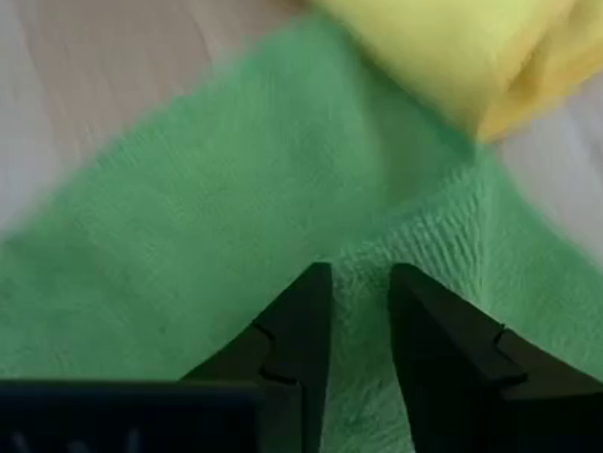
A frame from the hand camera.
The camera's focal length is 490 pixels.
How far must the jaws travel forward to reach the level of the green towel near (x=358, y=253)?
0.5 in
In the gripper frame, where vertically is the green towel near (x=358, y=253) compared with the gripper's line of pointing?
up by 0.1 in
